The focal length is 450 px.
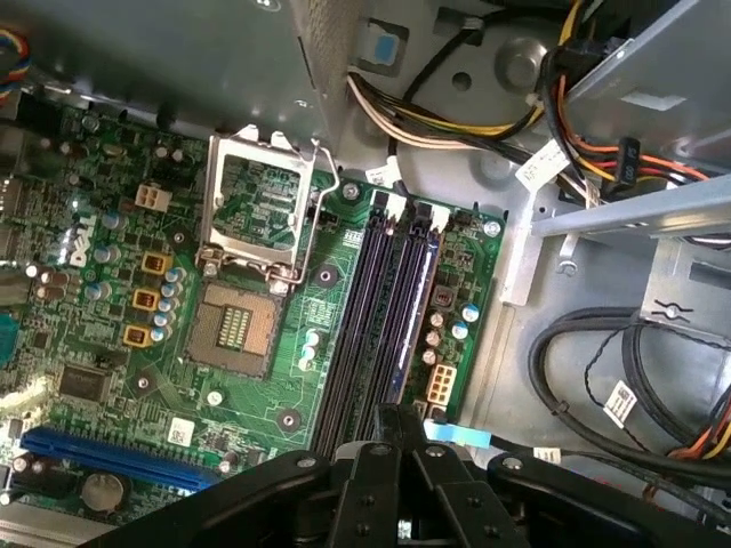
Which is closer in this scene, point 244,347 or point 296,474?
point 296,474

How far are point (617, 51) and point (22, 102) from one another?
24.1 cm

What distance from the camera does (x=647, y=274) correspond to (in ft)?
0.779

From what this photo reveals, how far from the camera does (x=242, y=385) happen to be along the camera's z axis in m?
0.226

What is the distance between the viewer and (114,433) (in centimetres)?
22.7

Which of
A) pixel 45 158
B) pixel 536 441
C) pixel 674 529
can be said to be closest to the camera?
pixel 674 529

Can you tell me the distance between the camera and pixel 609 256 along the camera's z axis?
0.238m

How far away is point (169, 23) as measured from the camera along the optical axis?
0.386 feet

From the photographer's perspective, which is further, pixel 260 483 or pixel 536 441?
pixel 536 441

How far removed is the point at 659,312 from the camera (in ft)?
0.600

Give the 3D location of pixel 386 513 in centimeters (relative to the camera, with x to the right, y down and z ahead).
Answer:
(0.4, 4.4, 8.5)

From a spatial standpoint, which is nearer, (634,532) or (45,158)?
(634,532)

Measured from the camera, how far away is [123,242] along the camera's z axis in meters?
0.223

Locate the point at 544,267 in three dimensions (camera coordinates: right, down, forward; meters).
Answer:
(0.095, -0.006, 0.240)

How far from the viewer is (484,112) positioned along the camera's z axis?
0.762 feet

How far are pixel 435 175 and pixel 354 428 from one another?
134 mm

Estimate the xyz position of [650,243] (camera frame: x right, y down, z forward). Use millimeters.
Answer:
(124, -15, 195)

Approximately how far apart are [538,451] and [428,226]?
5.06 inches

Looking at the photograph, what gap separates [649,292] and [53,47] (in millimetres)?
247

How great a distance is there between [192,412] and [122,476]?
0.046 m

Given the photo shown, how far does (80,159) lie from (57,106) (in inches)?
1.06

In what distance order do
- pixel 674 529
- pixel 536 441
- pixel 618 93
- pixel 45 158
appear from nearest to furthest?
pixel 674 529, pixel 618 93, pixel 45 158, pixel 536 441

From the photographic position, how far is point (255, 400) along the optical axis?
0.227 meters
